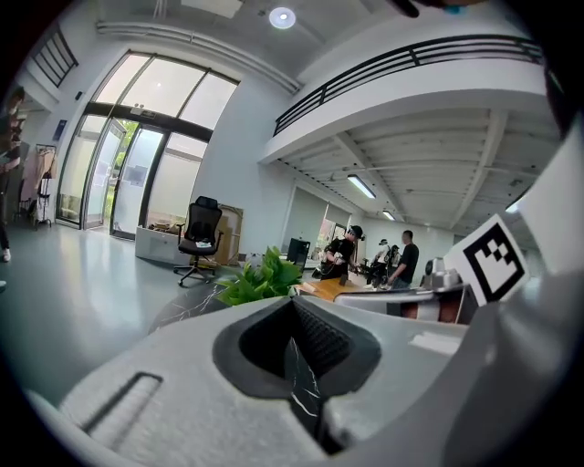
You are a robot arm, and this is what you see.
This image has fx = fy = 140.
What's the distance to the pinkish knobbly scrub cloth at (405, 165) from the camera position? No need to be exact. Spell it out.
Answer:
pinkish knobbly scrub cloth not found
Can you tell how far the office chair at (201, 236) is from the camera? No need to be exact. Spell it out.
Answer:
one hundred ninety-six centimetres
